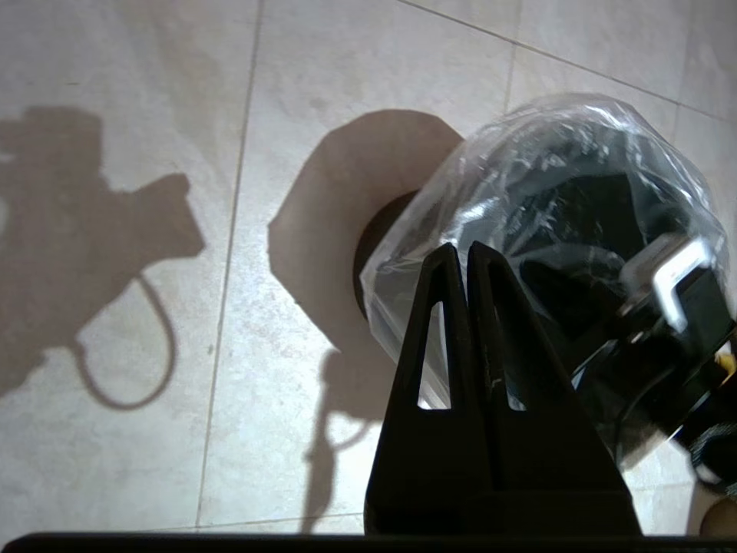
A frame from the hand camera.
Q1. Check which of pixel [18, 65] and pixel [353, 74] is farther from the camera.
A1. Pixel [353, 74].

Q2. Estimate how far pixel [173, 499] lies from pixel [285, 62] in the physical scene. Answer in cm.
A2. 47.5 centimeters.

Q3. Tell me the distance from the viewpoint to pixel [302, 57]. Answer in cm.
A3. 54.6 centimeters.

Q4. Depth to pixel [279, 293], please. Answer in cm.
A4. 55.8 centimeters.

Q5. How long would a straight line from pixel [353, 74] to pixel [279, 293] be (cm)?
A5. 25.6 centimeters.

